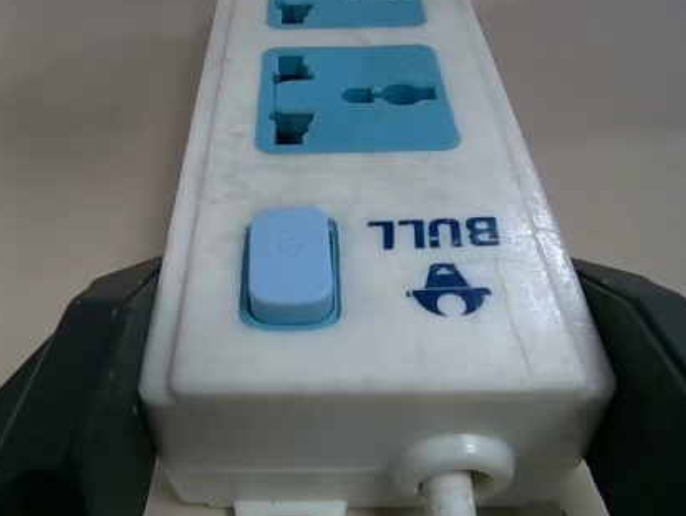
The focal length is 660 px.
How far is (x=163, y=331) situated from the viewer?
0.264 ft

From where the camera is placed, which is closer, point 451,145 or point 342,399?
point 342,399

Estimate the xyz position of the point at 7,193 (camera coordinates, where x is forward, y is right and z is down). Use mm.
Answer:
(137, -73, -14)

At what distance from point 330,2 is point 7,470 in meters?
0.11

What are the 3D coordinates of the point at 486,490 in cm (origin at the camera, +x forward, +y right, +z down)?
(8.6, 1.8, 3.0)

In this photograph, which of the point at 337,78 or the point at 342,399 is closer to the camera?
the point at 342,399

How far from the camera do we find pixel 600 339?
83mm

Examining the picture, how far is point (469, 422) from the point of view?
8.0 cm

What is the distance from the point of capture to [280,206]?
9.4 centimetres

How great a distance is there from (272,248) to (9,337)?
5.9 cm

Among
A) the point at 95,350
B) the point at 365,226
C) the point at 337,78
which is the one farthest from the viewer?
the point at 337,78

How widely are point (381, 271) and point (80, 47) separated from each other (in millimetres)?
136

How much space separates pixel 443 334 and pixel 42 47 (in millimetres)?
155

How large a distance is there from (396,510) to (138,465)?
0.130 ft

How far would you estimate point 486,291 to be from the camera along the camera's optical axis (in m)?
0.09

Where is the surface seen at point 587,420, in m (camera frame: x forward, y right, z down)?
(0.080, 0.029, 0.019)

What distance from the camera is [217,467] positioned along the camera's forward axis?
0.09 m

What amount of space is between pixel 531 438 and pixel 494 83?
0.06 metres

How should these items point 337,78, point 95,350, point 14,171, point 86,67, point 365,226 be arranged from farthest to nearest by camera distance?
point 86,67, point 14,171, point 337,78, point 365,226, point 95,350

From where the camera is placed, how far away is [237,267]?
0.09 meters

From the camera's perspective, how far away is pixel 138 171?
14.5 cm

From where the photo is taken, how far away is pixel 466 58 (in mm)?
123

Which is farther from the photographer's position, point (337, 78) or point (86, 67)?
point (86, 67)
